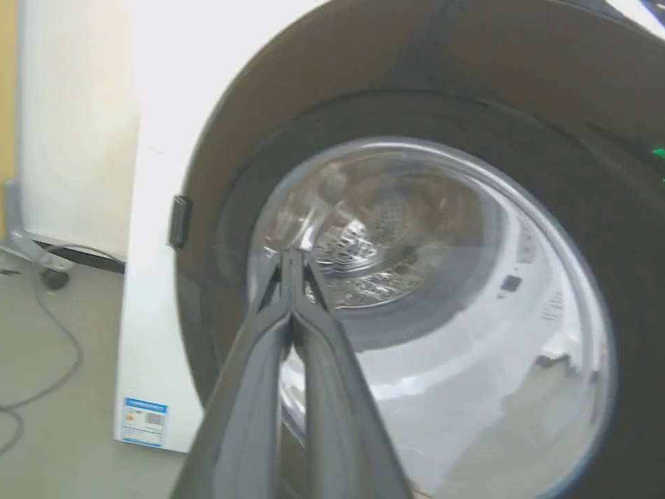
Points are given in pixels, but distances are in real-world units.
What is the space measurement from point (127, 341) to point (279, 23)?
455 millimetres

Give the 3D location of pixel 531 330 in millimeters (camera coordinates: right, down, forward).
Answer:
(282, 115, 505)

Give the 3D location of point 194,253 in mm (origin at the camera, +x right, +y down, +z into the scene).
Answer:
(-162, 5, 386)

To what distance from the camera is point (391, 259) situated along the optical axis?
0.50m

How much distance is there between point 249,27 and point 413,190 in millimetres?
264

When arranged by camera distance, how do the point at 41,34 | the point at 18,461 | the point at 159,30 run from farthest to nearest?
the point at 41,34
the point at 18,461
the point at 159,30

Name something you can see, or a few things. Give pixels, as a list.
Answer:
- door [656,312]

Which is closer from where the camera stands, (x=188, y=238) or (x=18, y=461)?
(x=188, y=238)

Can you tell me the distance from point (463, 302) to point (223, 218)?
1.160 feet

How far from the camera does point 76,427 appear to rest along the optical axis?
580 mm

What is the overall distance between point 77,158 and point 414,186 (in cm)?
91.5

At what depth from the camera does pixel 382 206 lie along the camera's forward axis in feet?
1.50

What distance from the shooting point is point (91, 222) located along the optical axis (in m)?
0.93

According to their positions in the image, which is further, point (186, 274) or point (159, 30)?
point (186, 274)

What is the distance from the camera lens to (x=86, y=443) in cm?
56.2

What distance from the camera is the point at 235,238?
393 mm

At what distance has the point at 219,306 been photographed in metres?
0.41

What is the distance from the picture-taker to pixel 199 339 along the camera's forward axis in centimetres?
42.6
